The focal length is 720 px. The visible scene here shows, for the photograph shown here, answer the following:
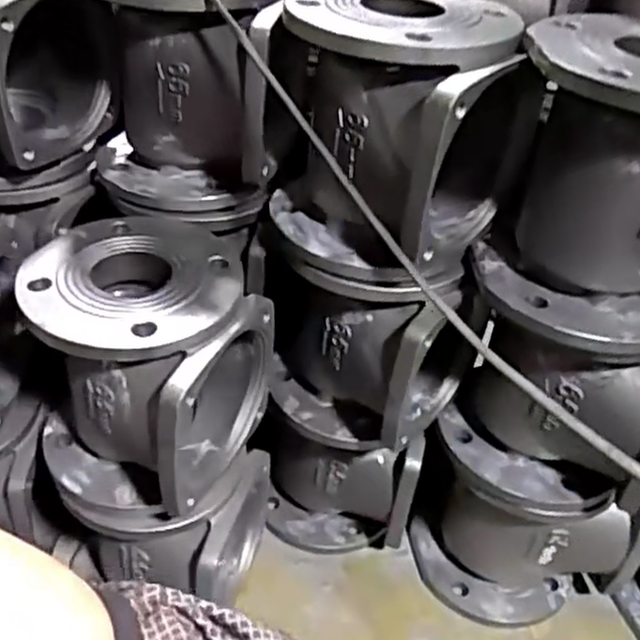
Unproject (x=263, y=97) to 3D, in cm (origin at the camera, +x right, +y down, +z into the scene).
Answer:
(-4.4, -17.4, 55.4)

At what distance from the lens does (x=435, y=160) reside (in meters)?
0.48

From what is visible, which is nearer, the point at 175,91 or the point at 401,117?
the point at 401,117

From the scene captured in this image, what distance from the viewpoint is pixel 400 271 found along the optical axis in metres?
0.58

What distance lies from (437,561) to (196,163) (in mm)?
516

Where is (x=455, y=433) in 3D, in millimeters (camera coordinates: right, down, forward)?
(131, 110, 730)

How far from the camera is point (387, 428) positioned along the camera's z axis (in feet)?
2.13

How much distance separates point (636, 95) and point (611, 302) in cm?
19.3

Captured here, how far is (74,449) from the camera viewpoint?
0.66 metres

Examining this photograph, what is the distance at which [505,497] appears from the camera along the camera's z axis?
0.69m

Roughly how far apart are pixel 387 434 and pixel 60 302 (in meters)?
0.30

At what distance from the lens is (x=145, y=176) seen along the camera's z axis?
0.67 m

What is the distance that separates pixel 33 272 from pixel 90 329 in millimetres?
84

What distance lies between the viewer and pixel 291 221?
62.6cm

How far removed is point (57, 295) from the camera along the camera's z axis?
0.55 meters

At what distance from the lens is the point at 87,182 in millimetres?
693

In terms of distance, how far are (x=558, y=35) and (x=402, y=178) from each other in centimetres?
14.6

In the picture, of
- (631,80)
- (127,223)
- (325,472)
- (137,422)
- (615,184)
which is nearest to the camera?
(631,80)

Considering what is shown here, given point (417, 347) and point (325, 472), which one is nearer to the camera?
point (417, 347)

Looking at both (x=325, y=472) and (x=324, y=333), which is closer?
(x=324, y=333)

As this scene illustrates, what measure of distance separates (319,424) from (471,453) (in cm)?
14.6

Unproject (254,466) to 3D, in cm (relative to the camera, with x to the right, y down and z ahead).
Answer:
(-6.4, 14.2, 71.1)

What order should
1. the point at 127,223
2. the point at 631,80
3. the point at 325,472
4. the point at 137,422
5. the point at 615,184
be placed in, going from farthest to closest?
1. the point at 325,472
2. the point at 127,223
3. the point at 137,422
4. the point at 615,184
5. the point at 631,80
